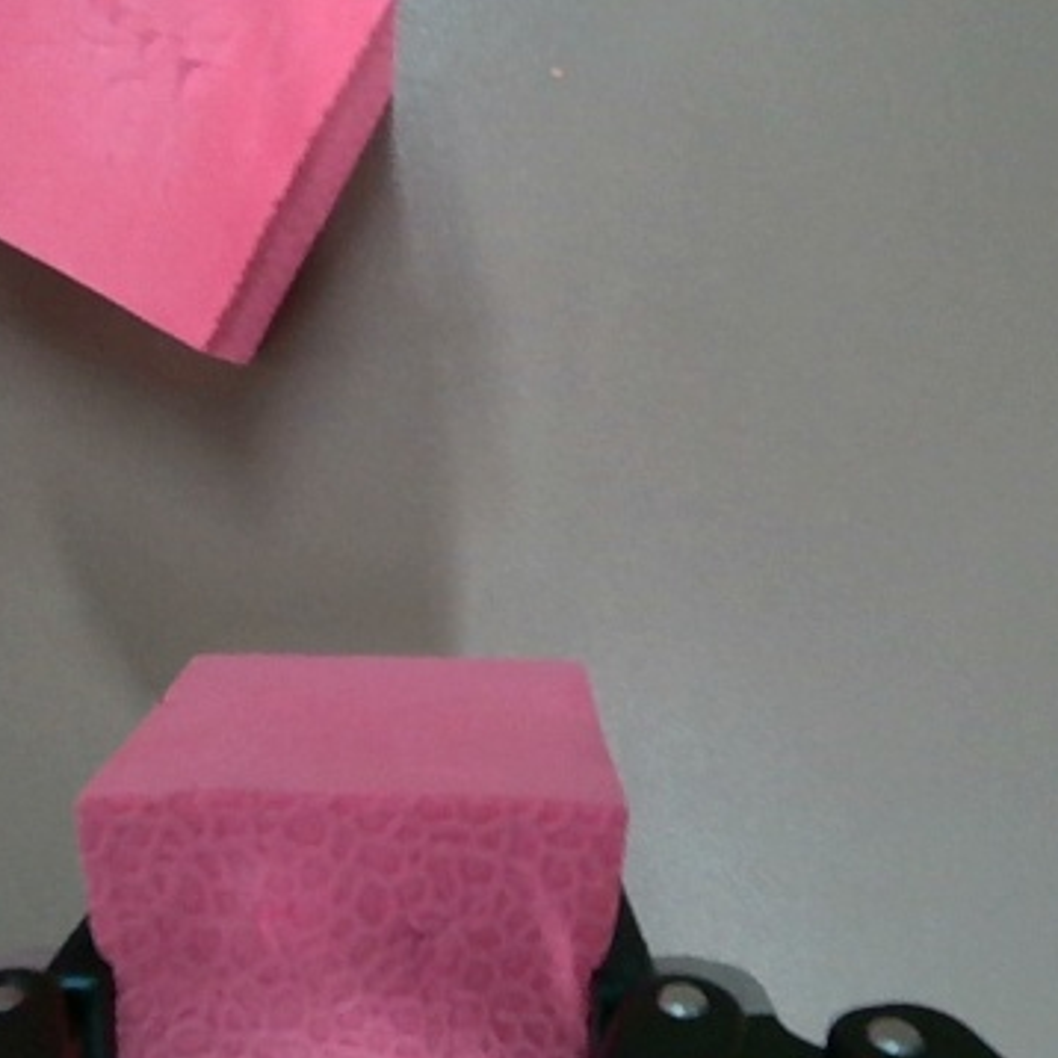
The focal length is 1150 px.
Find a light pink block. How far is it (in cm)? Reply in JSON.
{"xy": [353, 861], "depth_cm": 12.0}
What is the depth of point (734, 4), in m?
0.223
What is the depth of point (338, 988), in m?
0.122
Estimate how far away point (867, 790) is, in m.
0.245
